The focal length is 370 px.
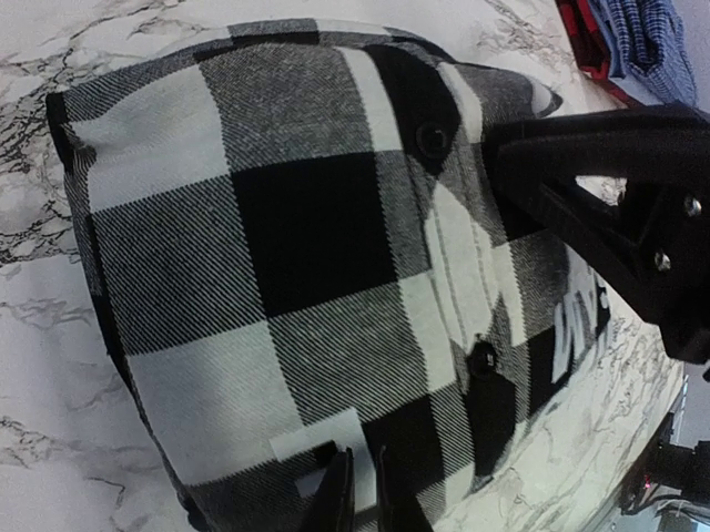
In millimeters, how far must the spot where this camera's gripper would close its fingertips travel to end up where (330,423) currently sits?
16

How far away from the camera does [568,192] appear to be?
11.3cm

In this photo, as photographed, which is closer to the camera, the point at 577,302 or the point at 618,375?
the point at 577,302

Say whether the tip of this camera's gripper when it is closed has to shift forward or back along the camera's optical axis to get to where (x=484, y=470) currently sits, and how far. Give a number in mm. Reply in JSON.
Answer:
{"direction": "forward", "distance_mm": 30}

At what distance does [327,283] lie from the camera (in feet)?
0.31

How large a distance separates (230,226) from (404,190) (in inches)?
1.94

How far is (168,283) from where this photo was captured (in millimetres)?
77

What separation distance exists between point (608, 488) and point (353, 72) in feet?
1.52

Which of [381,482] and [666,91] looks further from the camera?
[666,91]

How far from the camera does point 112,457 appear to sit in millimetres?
109

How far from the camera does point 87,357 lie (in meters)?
0.11

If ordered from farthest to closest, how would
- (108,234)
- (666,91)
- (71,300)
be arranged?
(666,91), (71,300), (108,234)

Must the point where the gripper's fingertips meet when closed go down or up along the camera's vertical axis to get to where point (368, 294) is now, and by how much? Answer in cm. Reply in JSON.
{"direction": "up", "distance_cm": 4.8}

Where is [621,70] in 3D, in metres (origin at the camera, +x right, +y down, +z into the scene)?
(0.236, -0.184, 0.249)

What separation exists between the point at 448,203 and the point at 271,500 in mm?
101

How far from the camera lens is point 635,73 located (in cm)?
23.5

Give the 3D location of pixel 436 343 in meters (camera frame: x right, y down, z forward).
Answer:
(0.022, 0.021, 0.109)

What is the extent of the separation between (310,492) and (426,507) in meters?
0.05

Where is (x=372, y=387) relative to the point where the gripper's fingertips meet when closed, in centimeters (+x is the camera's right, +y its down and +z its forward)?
(0.2, -2.2, 0.6)

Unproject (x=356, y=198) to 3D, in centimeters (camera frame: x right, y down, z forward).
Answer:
(-0.1, -2.0, 9.8)

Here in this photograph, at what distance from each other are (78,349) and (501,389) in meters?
0.15

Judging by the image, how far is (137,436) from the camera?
11.5 centimetres

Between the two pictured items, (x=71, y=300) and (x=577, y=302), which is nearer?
(x=71, y=300)

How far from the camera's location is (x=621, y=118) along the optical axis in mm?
101

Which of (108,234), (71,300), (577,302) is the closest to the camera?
(108,234)

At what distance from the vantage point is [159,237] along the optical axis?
0.253 ft
